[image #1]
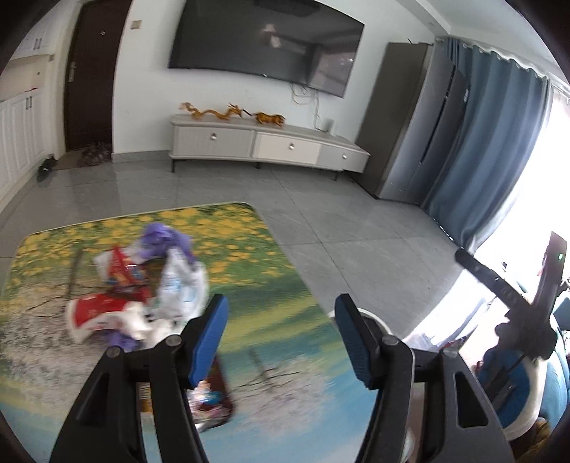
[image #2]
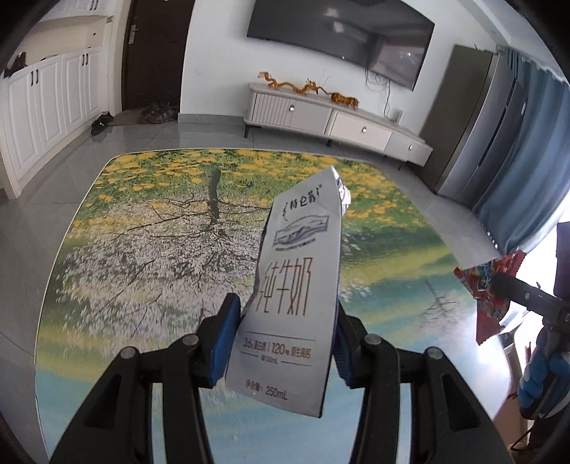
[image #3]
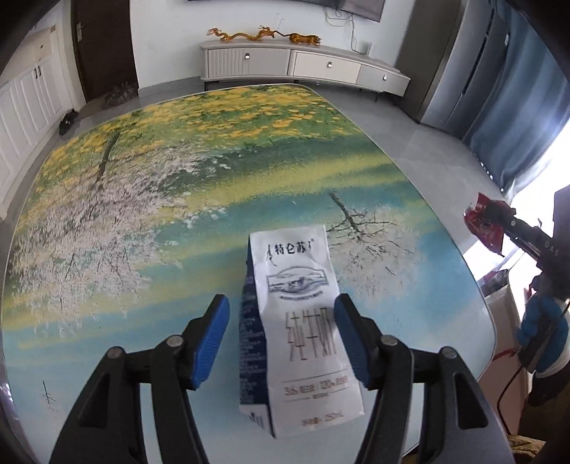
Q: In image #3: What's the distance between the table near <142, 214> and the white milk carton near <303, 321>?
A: 0.18 m.
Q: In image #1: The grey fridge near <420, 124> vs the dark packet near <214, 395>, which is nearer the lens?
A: The dark packet.
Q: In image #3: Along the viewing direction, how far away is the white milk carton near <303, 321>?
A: 0.12 m.
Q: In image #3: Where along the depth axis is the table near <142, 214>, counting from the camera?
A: 0.18 m.
